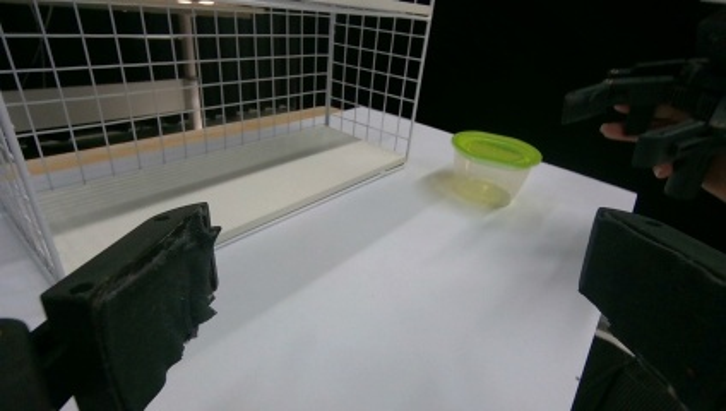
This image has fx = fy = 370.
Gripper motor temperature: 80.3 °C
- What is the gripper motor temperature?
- 80.3 °C
- I need to know if the point at [130, 375] is closer than 4 centimeters to the camera. Yes or no?
- no
- Roughly how far is the point at [697, 322] from the container located at [495, 168] in the actual scene, in cm? Answer in a sentence.
- I get 36.9 centimeters.
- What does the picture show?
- A white wire rack and a clear tub with a green lid sit on a white table, with dark gripper fingers in the foreground.
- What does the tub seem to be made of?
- Plastic
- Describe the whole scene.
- A white table holds a wire-grid rack on the left and a clear container with a green lid toward the back right. Dark gripper fingers reach in from both lower corners, and part of a hand with another black device is visible at the upper right. The background is mostly dark.
